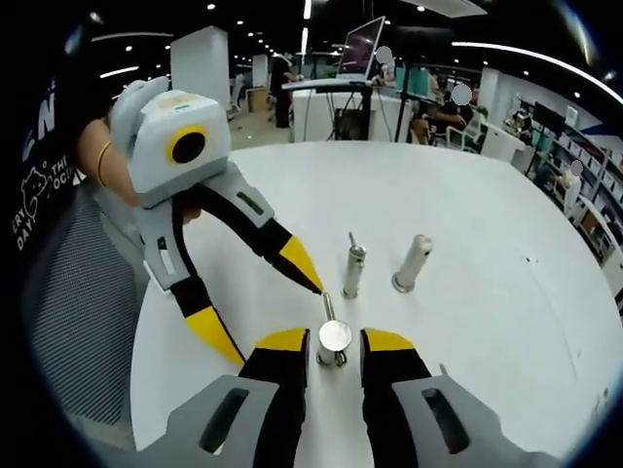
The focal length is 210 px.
Estimate how far from the lens the spot at 193,140 is. 9.0 centimeters
Less than 70 centimeters from the camera: is that where the spot at 365,84 is? Return a boolean. true
How far does the spot at 220,228 lie from the point of view of this shot? 26.5 centimeters
